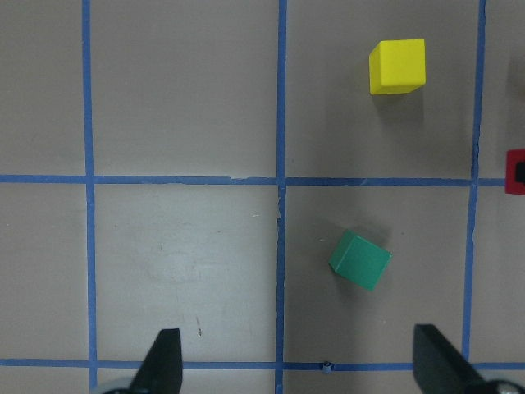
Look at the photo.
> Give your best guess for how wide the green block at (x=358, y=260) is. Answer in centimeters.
The green block at (x=358, y=260) has a width of 6.1 cm.
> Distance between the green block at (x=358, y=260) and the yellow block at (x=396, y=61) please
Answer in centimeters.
Taking depth into account, the green block at (x=358, y=260) and the yellow block at (x=396, y=61) are 22.5 cm apart.
